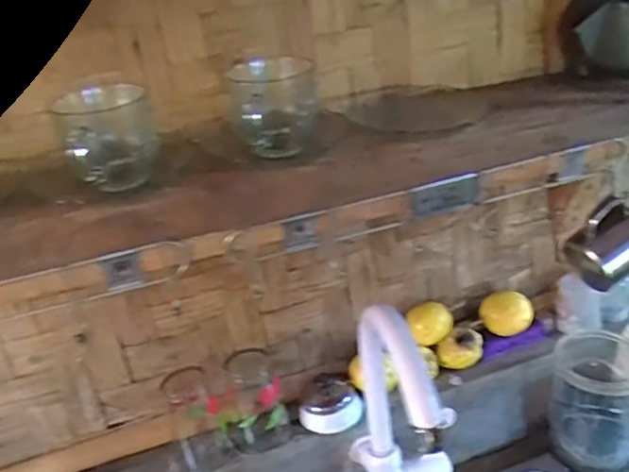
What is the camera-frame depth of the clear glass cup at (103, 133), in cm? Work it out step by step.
Edges: (104, 74), (103, 191)
Actual size across the view ~ 9.8 cm
Apparent size = sqrt((104 - 103)**2 + (191 - 74)**2) = 117 px
Focal length ~ 580 px
Distance = focal length * actual size / apparent size = 580 * 9.8 / 117 = 48.6 cm
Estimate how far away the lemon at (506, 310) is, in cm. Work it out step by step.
Edges: (478, 313), (534, 313)
Actual size across the view ~ 7.1 cm
Apparent size = 534 - 478 = 56 px
Distance = focal length * actual size / apparent size = 580 * 7.1 / 56 = 73.5 cm
